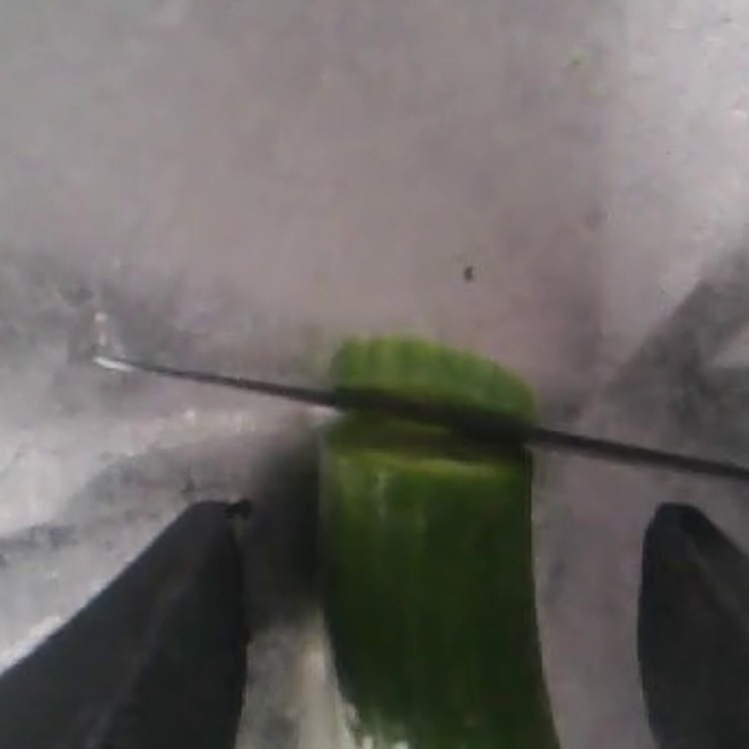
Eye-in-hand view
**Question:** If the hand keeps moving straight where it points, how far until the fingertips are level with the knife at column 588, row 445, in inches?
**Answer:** Still 1 in.

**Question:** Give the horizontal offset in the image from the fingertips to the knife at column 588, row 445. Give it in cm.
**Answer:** Best guess: 2 cm to the right.

